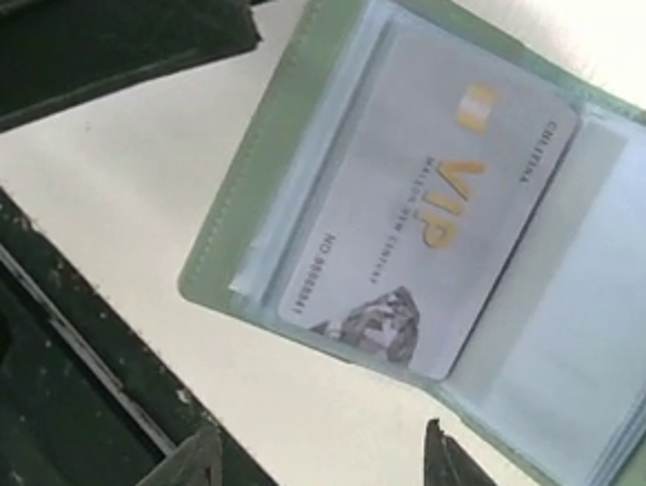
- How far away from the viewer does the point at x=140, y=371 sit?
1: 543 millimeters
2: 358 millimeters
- 2
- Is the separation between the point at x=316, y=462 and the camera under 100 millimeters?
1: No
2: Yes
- 1
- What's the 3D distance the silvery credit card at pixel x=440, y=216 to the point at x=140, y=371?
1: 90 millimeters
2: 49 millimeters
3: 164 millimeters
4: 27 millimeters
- 3
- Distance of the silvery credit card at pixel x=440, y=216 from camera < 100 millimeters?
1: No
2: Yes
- 1
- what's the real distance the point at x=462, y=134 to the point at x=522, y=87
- 21 millimeters
